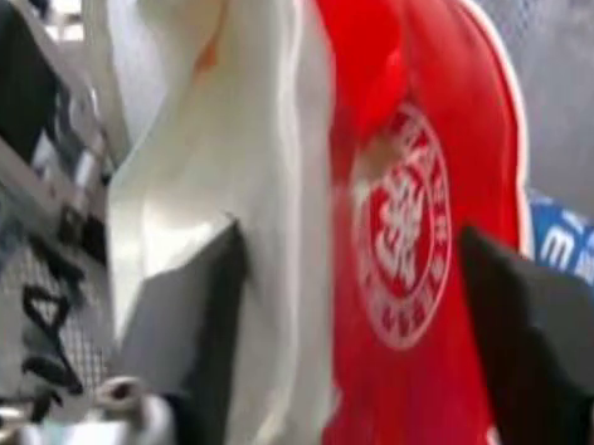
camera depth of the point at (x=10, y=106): 20.0 centimeters.
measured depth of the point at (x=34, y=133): 21.0 centimeters.
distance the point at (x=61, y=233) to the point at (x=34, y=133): 2.8 centimeters.
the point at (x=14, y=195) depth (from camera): 20.4 centimeters.
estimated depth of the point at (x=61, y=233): 22.3 centimeters.
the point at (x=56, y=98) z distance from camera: 22.0 centimeters.
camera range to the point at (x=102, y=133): 23.7 centimeters.
